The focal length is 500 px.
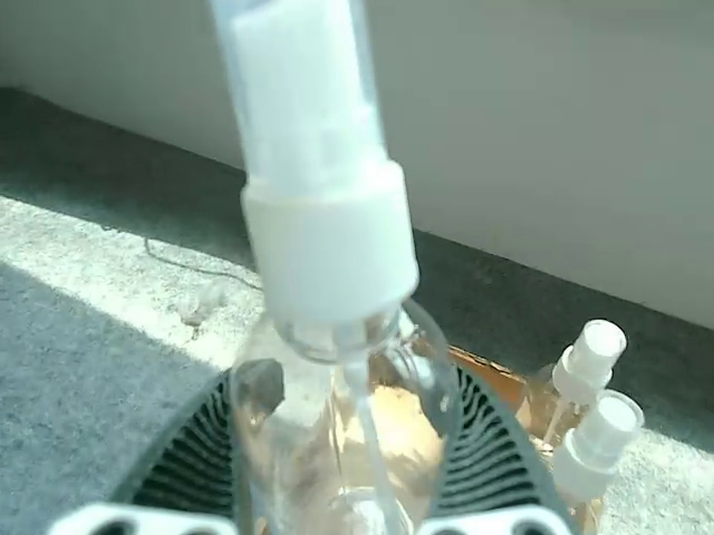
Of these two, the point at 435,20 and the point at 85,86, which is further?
the point at 85,86

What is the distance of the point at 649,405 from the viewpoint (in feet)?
1.149

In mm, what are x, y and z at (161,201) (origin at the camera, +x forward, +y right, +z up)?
(474, -196, 63)

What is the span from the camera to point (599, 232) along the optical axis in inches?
15.21

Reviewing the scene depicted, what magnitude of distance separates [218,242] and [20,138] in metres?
0.280

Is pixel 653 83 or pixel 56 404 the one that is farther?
pixel 56 404

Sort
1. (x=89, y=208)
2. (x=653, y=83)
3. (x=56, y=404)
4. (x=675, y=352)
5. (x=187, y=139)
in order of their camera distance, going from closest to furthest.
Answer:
(x=653, y=83) < (x=56, y=404) < (x=675, y=352) < (x=89, y=208) < (x=187, y=139)

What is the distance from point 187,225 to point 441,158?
0.761 ft

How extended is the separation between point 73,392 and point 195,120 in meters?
0.282

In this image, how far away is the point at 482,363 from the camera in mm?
326

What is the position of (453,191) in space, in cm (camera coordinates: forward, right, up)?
(42.0, 7.0, 6.4)

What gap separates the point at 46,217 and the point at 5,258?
2.05 inches

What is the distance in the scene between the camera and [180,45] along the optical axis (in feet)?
1.462

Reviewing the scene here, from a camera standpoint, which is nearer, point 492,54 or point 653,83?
point 653,83

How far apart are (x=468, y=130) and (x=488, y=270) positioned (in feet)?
0.398

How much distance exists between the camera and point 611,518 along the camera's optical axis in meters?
0.296

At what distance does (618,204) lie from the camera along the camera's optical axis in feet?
1.196

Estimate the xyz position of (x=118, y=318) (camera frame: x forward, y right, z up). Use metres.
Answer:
(0.380, -0.189, -0.038)

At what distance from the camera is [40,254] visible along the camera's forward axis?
0.422 m

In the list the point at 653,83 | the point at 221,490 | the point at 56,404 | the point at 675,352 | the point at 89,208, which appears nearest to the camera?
the point at 221,490

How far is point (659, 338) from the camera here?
1.280 feet

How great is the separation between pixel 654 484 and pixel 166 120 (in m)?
0.521

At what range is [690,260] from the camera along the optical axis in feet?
1.212
